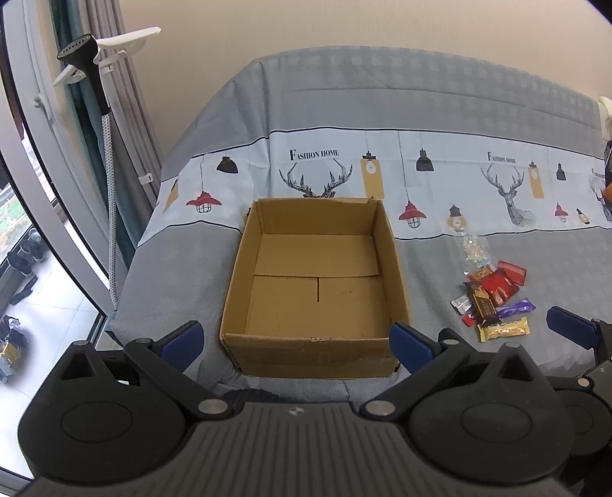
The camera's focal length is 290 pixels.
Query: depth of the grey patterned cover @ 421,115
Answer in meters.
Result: 0.709 meters
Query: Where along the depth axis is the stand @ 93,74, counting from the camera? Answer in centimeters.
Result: 50.2 centimeters
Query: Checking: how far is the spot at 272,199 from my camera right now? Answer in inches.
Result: 24.8 inches
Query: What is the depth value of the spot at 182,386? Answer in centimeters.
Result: 6.7 centimeters
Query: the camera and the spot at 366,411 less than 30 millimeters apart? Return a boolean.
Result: False
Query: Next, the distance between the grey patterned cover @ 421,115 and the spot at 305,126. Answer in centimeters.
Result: 34.6 centimeters
